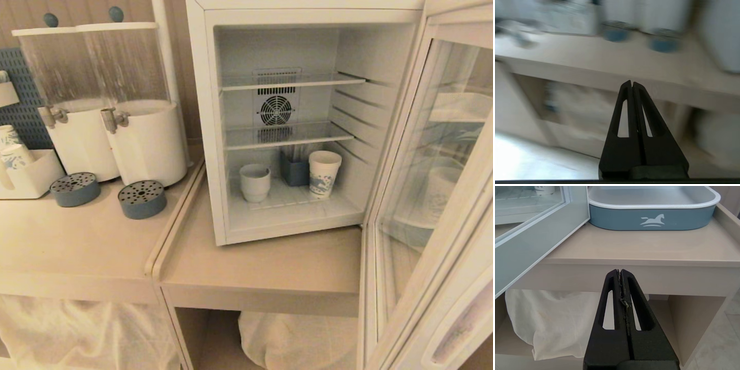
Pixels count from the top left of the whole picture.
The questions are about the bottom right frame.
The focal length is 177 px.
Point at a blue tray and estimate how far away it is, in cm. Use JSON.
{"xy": [652, 210], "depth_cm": 40.0}
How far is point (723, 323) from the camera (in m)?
1.24
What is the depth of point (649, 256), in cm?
35.4
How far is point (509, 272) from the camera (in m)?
0.27
